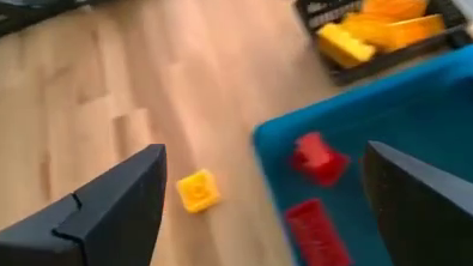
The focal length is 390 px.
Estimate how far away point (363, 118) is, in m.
0.423
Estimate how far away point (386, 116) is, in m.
0.424
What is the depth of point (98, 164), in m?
0.467
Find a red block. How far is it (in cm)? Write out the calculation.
Position in the image: (315, 235)
Opposite edges: (298, 248), (334, 229)
Size in pixels = √((334 - 298)² + (248 - 229)²) = 41 px
Physical size ≈ 3.8 cm
Depth = focal length × physical size / size in pixels = 390 × 3.8 / 41 = 36.1 cm
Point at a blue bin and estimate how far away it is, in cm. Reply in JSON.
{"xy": [461, 110], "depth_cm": 40.9}
